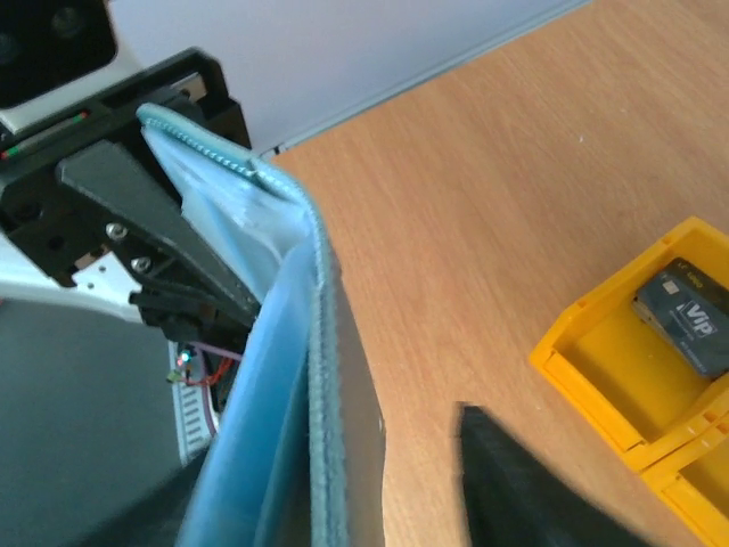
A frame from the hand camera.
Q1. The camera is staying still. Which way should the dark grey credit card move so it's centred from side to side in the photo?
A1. left

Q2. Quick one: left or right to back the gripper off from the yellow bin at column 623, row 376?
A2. left

